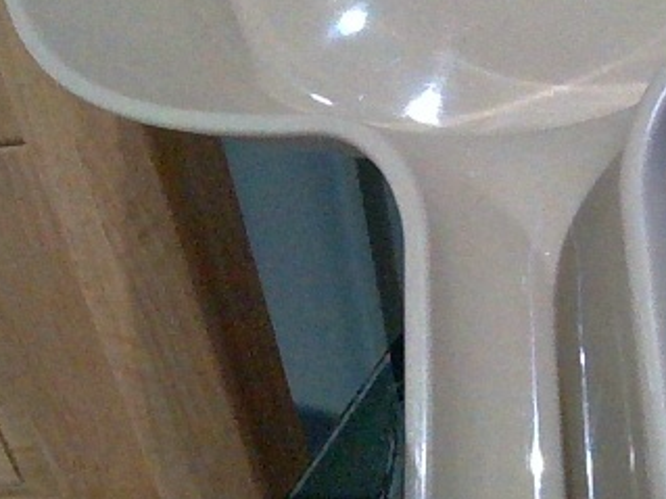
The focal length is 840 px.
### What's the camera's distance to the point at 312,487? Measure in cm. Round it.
7 cm or so.

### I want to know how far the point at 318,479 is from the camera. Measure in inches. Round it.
I'd say 3 in.

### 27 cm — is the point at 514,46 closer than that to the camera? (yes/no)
yes

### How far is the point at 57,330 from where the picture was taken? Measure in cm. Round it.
About 43 cm from the camera.

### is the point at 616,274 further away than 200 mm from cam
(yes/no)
no

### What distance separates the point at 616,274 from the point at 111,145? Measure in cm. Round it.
I get 30 cm.

